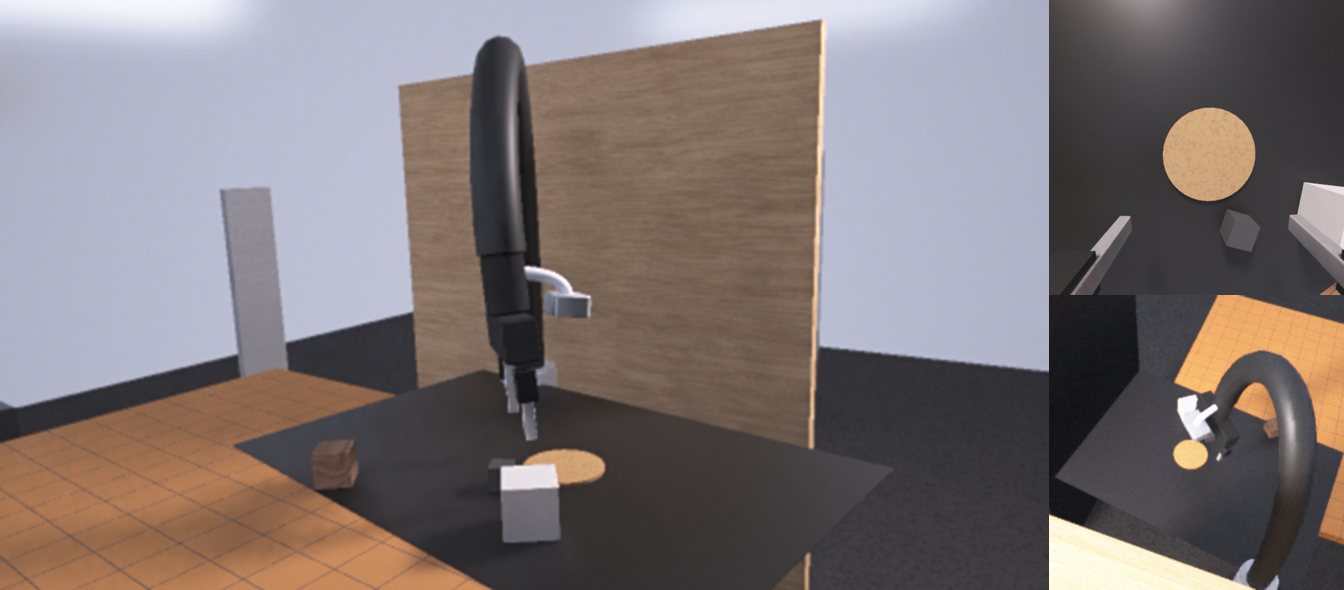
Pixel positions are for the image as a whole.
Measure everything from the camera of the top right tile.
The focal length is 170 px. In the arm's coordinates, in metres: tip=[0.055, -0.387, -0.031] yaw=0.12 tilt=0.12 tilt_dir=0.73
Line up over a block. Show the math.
Block: pixel (1239, 230)
Going straight down, the gripper lands at: (1200, 199)
Offset right in the image: about 0.032 m
Offset up in the image: about -0.024 m
Image right, in the arm's axes = (cos(yaw), sin(yaw)) = (cos(0.12), sin(0.12)) = (0.993, 0.120)
Image up, in the arm's axes = (-sin(yaw), cos(yaw)) = (-0.120, 0.993)
Move = offset right * image right + offset up * image up = 0.032 * (0.993, 0.120) + (-0.024) * (-0.120, 0.993) = (0.035, -0.020) m
Target = tip + move = (0.055, -0.387) + (0.035, -0.020) = (0.090, -0.407) m
Length of the move = sqrt(0.035^2 + (-0.020)^2) = 0.040 m
Already lined up (within 0.02 m)? 0.040 >= 0.02, so no
